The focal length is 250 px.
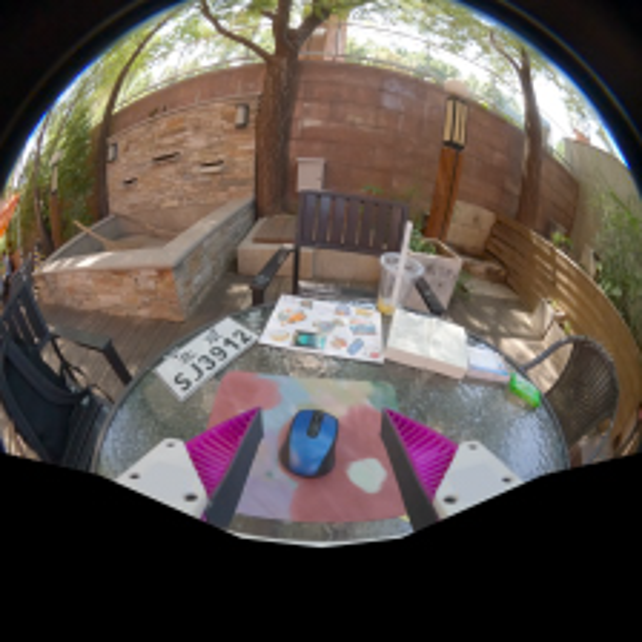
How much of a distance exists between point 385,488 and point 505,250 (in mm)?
3539

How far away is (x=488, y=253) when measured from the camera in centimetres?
296.5

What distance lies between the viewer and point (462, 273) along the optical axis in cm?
251.8

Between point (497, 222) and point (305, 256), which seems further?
point (497, 222)

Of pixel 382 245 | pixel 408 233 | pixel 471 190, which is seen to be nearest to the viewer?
pixel 408 233

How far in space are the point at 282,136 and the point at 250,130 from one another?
1.262 ft

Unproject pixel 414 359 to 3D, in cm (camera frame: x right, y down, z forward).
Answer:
(15.3, 6.5, 39.2)

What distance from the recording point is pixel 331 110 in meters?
2.21

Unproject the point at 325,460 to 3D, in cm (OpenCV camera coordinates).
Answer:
(0.4, 15.1, 24.1)

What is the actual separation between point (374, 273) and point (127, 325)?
6.836 ft

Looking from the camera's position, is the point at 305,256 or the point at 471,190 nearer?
the point at 305,256

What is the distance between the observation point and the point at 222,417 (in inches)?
11.56

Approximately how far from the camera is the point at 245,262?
202.0 cm

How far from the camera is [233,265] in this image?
2.22m

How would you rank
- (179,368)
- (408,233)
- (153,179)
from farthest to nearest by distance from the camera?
(153,179)
(408,233)
(179,368)

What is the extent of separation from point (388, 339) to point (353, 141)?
303.8 centimetres

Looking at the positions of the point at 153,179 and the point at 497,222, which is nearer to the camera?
the point at 153,179

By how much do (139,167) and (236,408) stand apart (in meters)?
3.79

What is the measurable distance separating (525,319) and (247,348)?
2834 mm

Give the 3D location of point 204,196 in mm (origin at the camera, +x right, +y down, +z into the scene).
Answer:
(-1469, -1563, 2638)

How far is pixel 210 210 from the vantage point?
108.21 inches

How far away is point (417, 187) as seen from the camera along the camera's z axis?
109.18 inches

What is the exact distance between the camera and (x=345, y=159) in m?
2.61
